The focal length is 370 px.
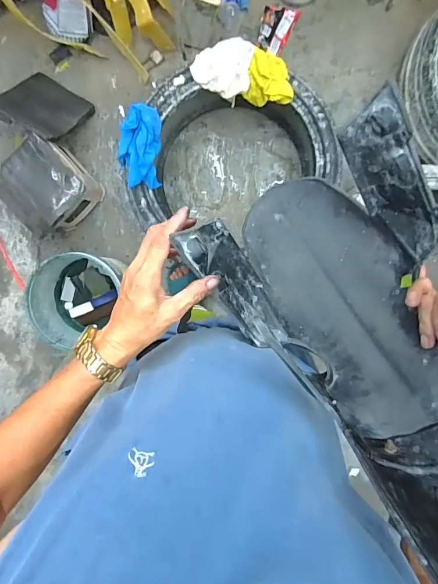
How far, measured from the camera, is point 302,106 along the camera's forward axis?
1.094m

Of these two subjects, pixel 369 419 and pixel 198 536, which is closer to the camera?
pixel 198 536

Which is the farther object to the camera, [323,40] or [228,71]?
[323,40]

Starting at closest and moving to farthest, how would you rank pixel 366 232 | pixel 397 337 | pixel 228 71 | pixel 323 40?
pixel 397 337
pixel 366 232
pixel 228 71
pixel 323 40

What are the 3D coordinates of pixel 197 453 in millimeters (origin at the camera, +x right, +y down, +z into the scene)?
(-16, 118, 273)

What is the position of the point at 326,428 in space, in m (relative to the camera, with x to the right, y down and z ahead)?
(0.097, 0.123, 0.337)

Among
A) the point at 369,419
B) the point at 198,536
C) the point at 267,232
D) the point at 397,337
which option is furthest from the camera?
the point at 267,232

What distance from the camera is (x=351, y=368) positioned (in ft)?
1.447

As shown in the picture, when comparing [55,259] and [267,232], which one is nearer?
[267,232]

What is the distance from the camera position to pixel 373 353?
0.447 metres

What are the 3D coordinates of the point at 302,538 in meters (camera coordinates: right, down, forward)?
(0.054, 0.161, 0.247)

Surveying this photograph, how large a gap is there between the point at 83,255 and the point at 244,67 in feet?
2.458

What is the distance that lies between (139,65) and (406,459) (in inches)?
56.57

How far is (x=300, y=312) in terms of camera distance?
51.8cm

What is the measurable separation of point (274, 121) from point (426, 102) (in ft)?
1.528

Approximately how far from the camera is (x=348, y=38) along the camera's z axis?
129.6 cm

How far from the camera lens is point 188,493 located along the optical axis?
0.247 metres

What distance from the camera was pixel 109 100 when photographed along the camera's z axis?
1.343 meters

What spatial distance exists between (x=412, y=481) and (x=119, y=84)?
1.461m

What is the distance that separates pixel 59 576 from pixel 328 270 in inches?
17.90

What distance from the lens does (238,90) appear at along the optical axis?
42.89 inches

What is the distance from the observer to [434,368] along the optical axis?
1.268 feet

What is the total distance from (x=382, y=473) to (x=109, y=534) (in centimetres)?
19.9
